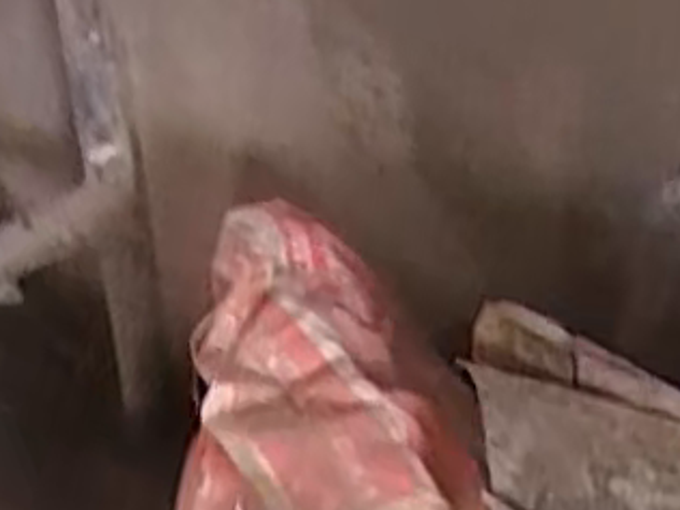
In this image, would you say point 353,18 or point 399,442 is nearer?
point 399,442

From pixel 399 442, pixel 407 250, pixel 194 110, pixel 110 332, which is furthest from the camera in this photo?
pixel 110 332

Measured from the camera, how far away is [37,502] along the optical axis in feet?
4.543

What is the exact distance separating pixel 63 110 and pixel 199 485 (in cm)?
61.6

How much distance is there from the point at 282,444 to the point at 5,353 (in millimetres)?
820

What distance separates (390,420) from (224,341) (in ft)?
0.457

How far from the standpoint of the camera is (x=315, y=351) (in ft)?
3.043

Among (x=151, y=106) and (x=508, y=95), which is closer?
(x=508, y=95)

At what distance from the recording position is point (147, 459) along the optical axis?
1.335 metres

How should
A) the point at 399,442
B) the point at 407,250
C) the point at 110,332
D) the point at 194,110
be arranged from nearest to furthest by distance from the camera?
the point at 399,442
the point at 407,250
the point at 194,110
the point at 110,332

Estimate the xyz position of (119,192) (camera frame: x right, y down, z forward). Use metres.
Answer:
(-0.222, -0.063, 1.297)

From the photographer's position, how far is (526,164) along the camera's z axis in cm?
101.1

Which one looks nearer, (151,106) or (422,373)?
(422,373)

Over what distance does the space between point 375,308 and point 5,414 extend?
2.181 ft

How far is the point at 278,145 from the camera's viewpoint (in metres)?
1.236

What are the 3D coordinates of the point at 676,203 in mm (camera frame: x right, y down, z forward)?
(229, -36, 901)

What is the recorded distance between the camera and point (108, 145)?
1.282 m

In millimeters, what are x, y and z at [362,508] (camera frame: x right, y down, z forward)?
(14, 160, 830)

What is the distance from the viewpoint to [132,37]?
1.310 m

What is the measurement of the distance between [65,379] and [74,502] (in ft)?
0.669

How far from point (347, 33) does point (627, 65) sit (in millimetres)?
238

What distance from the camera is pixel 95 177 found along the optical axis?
130.1 centimetres

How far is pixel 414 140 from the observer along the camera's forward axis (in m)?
1.091
